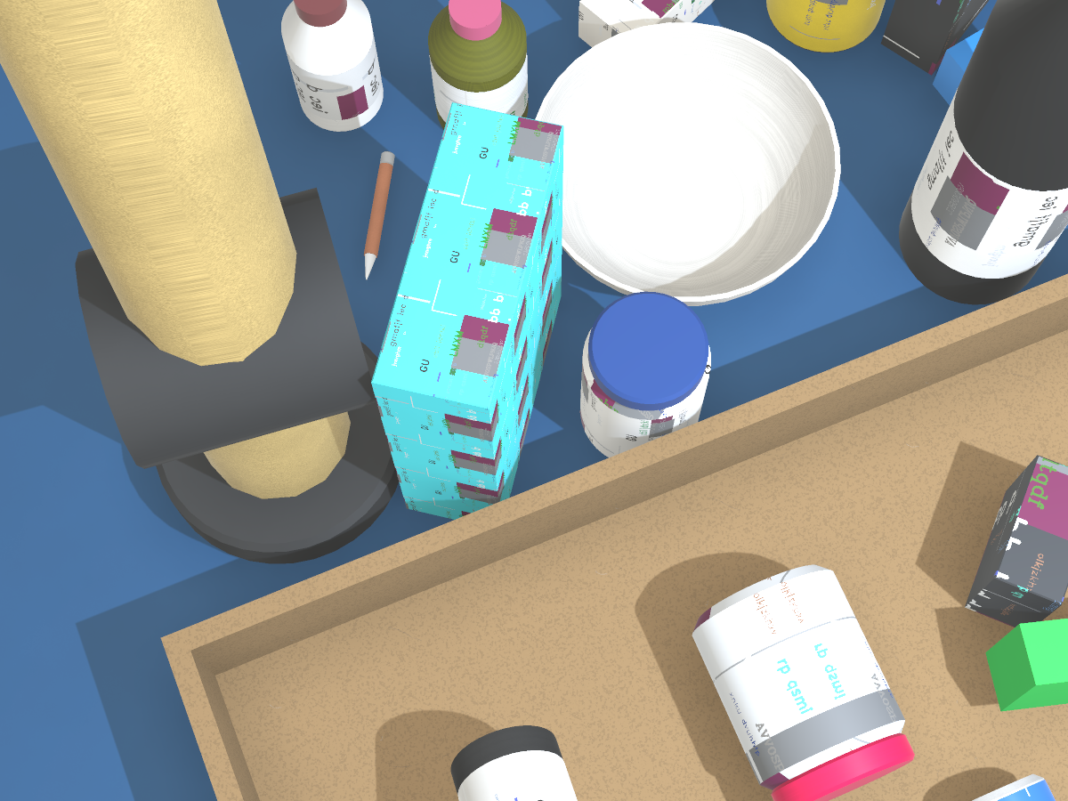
I want to know how far the bowl @ [691, 162] is from the camera. (Unit: cm) No need to be exact. Spell it out.

one hundred nine centimetres

Would you say the surface at [643, 25] is behind the surface at [311, 581], depth-wise, from the camera's view? True or false?

true

Need depth of the box @ [1026, 549] from the camera. (Unit: cm) No need to be exact. Spell it out.

ninety-four centimetres

